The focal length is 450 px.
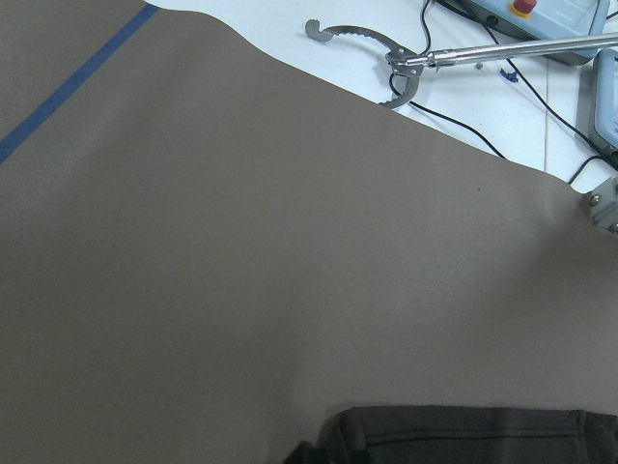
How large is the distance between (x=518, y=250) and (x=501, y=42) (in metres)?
0.458

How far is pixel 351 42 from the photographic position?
0.549 meters

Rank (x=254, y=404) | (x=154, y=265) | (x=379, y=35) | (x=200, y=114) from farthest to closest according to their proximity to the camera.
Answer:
1. (x=379, y=35)
2. (x=200, y=114)
3. (x=154, y=265)
4. (x=254, y=404)

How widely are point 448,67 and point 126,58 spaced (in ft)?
1.369

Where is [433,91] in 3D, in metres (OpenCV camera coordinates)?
(0.150, -0.173, 0.544)

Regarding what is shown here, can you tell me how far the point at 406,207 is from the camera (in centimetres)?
30.2

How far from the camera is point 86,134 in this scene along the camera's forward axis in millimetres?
269

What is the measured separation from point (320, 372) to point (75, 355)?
0.117 metres

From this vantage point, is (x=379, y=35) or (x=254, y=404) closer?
(x=254, y=404)

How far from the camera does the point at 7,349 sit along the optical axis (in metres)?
0.201

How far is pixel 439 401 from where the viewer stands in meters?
0.239

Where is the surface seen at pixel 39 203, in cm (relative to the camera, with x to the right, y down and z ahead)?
(-14.5, -1.7, 24.0)

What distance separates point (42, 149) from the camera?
0.257m

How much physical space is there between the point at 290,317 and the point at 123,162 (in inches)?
5.28

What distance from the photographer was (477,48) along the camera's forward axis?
546 millimetres

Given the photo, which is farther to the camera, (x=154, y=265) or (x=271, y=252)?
(x=271, y=252)

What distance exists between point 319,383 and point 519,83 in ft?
1.764

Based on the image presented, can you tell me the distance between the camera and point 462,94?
1.820ft

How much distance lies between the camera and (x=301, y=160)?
0.984ft

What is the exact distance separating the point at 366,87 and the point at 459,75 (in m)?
0.144

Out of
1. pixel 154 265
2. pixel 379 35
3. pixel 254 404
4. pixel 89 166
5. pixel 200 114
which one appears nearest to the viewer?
pixel 254 404

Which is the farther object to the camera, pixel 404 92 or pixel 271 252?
pixel 404 92

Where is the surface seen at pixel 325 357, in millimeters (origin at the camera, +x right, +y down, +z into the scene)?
(9, 64, 236)
